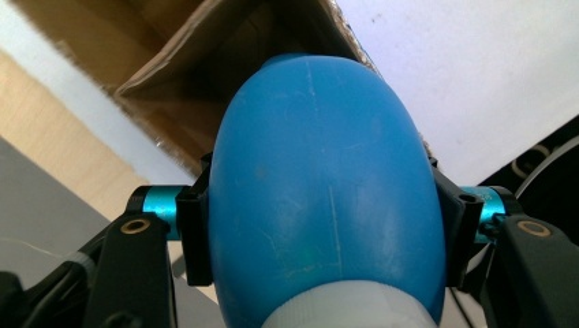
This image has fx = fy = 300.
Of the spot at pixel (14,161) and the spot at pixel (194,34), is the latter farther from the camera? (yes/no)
No.
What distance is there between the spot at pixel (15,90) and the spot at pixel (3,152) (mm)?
~993 millimetres.
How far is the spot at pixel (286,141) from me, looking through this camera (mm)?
~75 millimetres.
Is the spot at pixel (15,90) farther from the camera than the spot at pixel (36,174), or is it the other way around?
The spot at pixel (36,174).
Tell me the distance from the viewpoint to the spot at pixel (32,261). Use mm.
~1162 millimetres.
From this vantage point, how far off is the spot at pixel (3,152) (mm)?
~1001 millimetres.
